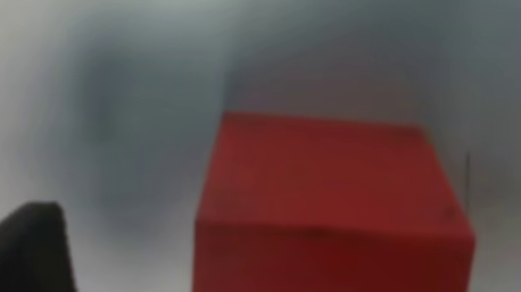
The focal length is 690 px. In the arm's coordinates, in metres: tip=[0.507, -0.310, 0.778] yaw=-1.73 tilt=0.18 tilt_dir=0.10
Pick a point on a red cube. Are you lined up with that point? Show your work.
Red cube: pixel (331, 217)
Going straight down, the gripper lands at: (302, 226)
Gap right in the picture ~ 0.004 m
Gap up in the picture ~ 0.010 m
Picture right, in the arm's axes = (cos(yaw), sin(yaw)) = (cos(-1.73), sin(-1.73)) = (-0.159, -0.987)
Picture up, in the arm's axes = (-sin(yaw), cos(yaw)) = (0.987, -0.159)
Move = gap right * picture right + gap up * picture up = 0.004 * (-0.159, -0.987) + 0.010 * (0.987, -0.159) = (0.009, -0.006) m
Goal = tip + move = (0.507, -0.310) + (0.009, -0.006) = (0.516, -0.316) m
Length of the move = sqrt(0.009**2 + (-0.006)**2) = 0.011 m
Lined up (within 0.02 m)? 0.011 < 0.02, so yes
